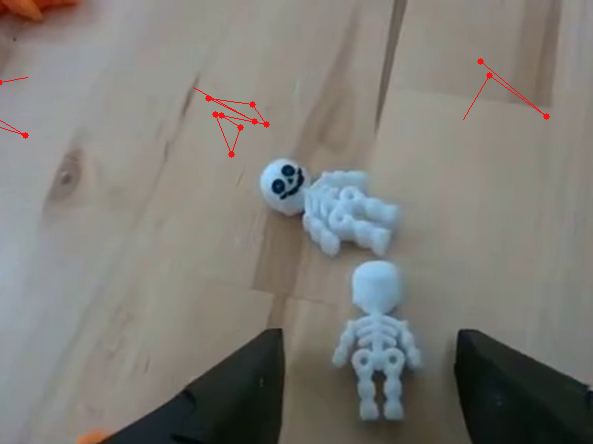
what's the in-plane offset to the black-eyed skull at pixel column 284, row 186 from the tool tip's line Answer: 21 mm to the left, 35 mm up.
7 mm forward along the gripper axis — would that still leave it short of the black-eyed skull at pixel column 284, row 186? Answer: Yep.
